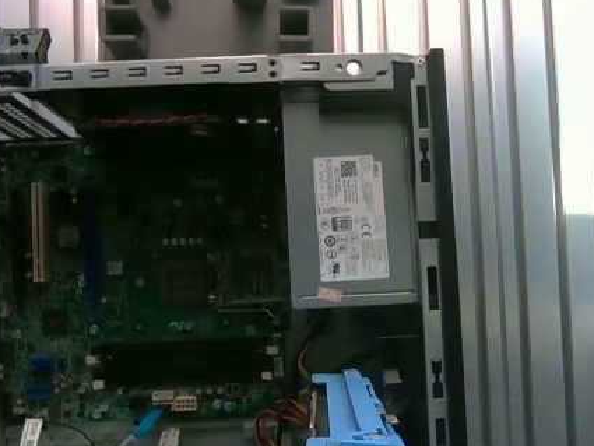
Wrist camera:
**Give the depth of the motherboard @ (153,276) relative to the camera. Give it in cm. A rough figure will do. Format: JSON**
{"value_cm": 48}

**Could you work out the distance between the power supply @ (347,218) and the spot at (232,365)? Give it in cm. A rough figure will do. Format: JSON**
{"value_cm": 19}

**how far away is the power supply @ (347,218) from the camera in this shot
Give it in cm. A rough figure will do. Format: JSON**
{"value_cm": 35}

